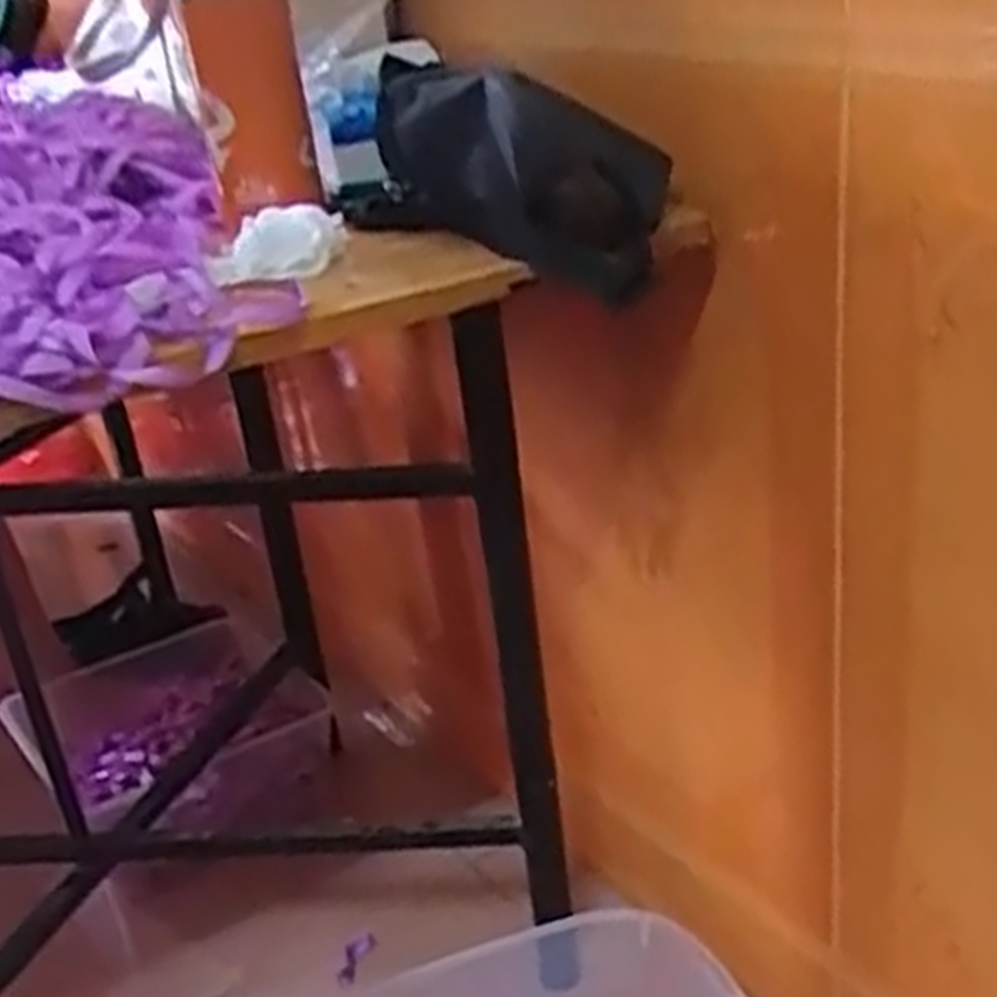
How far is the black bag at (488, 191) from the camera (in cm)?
89.1
